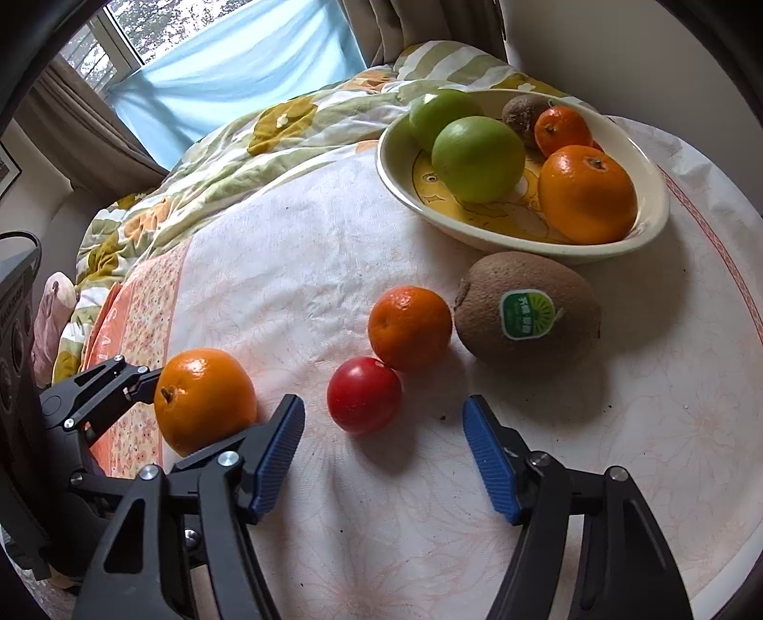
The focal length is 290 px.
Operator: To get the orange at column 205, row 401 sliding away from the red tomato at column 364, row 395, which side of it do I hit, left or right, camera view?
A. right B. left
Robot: A.
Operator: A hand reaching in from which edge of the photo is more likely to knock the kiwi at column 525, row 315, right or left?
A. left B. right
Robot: B.
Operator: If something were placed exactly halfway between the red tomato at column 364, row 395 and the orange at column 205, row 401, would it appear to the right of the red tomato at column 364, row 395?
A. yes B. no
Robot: B.
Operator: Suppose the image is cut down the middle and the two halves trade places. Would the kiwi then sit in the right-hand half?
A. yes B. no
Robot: B.
